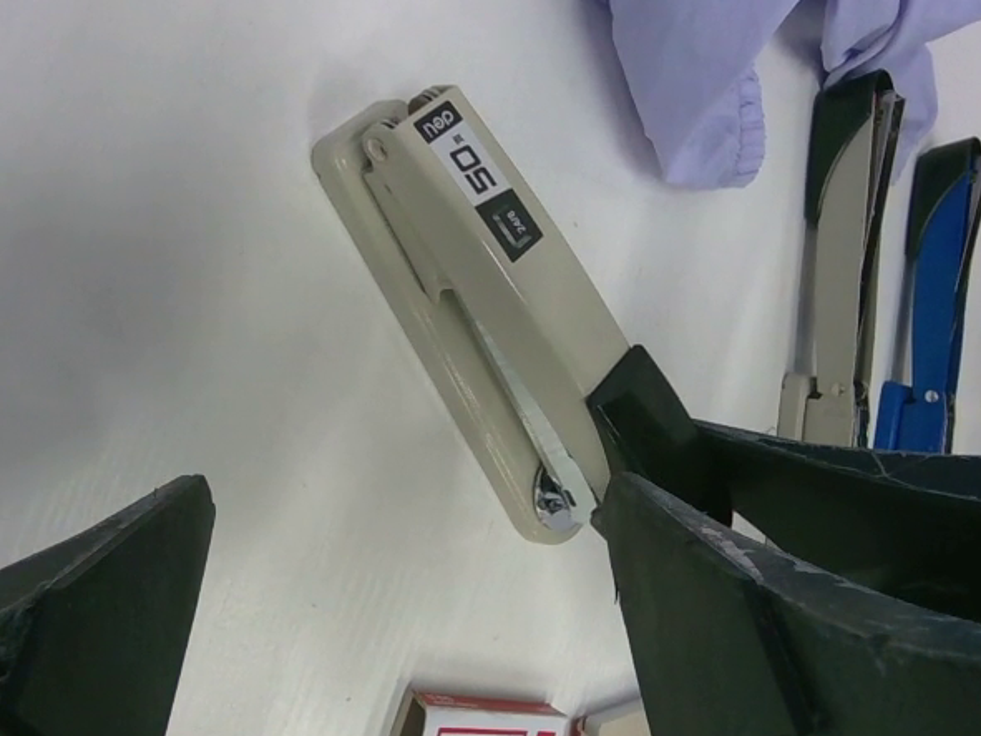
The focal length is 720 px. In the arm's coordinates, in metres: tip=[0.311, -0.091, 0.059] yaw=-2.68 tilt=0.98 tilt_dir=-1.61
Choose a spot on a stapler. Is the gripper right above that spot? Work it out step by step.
Stapler: at (955, 166)
Spot straight below the gripper: (298, 462)
Gap right in the image ≈ 0.384 m
Gap up in the image ≈ 0.127 m
Image right, in the arm's axes = (cos(yaw), sin(yaw)) = (cos(-2.68), sin(-2.68)) = (-0.895, -0.445)
Image up, in the arm's axes = (-sin(yaw), cos(yaw)) = (0.445, -0.895)
Move = gap right * image right + gap up * image up = 0.384 * (-0.895, -0.445) + 0.127 * (0.445, -0.895) = (-0.287, -0.285) m
New position = tip + move = (0.311, -0.091) + (-0.287, -0.285) = (0.024, -0.376) m
Distance to move = sqrt((-0.287)^2 + (-0.285)^2) = 0.404 m
Lined up (within 0.02 m)? 0.404 >= 0.02, so no
